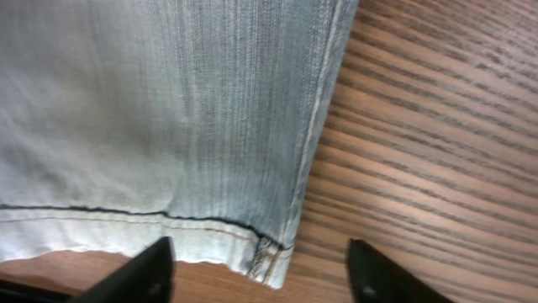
the cuffed hem left-right relation to gripper: Left
tool tip to the cuffed hem along axis: 48 mm
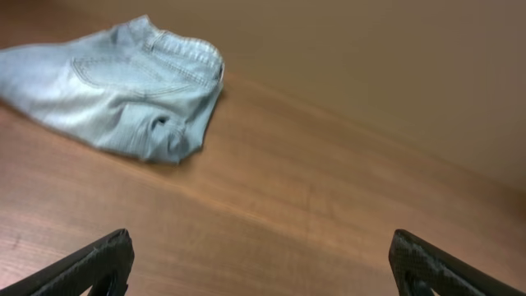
the back pocket left-right relation to gripper: Left
tool tip to the back pocket along axis: 306 mm
